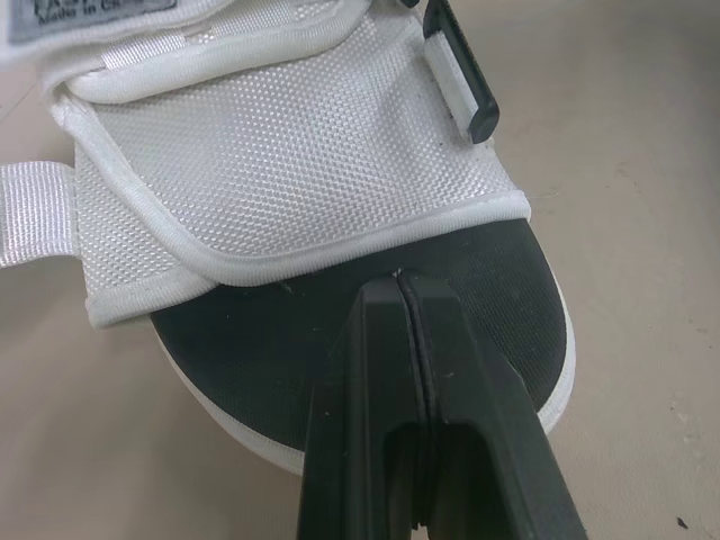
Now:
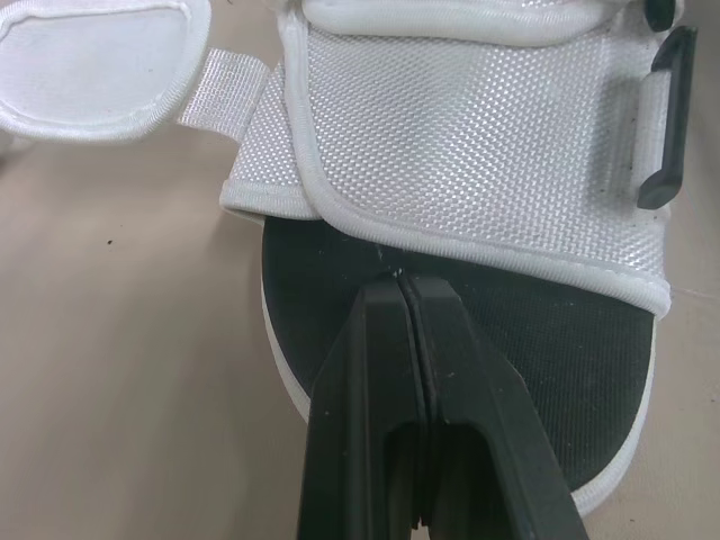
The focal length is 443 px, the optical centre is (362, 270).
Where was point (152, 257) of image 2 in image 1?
hidden
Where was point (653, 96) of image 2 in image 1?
moved
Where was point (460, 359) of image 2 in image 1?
on the gripper
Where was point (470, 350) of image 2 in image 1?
on the gripper
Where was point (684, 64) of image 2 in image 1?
moved
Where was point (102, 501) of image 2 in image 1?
out of view
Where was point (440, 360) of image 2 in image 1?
on the gripper
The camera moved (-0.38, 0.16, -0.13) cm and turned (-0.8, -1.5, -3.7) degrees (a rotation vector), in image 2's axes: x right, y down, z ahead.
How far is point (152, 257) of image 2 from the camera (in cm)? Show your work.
In image 1: hidden, so can't triangulate
Depth by eye ~ 15.0 cm
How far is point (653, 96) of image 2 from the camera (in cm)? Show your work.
In image 1: it moved, so can't triangulate
Depth by eye ~ 8.9 cm
